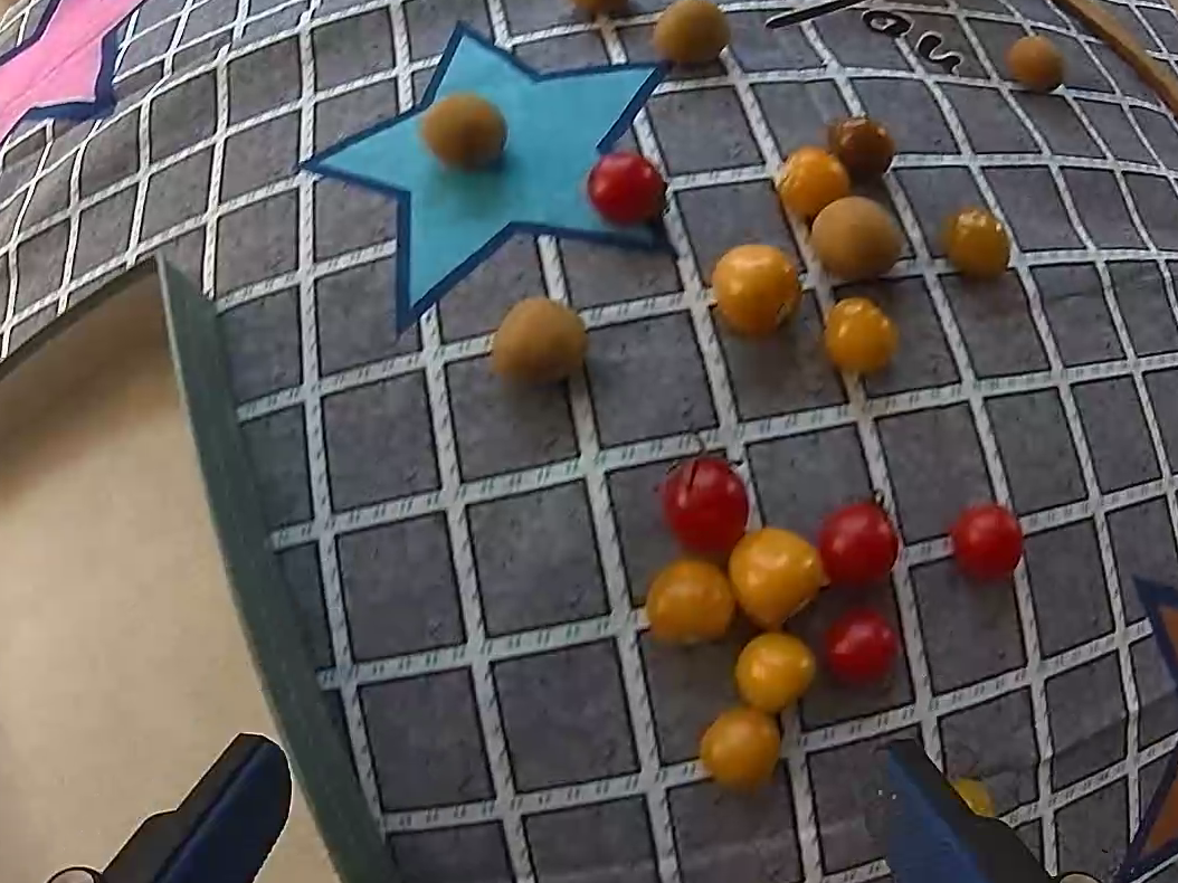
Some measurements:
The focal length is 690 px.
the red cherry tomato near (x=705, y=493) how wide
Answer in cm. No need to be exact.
2

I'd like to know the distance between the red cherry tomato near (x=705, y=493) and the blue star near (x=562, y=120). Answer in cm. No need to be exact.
14

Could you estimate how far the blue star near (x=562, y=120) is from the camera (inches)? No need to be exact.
8

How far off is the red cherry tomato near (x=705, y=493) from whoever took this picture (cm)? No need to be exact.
17

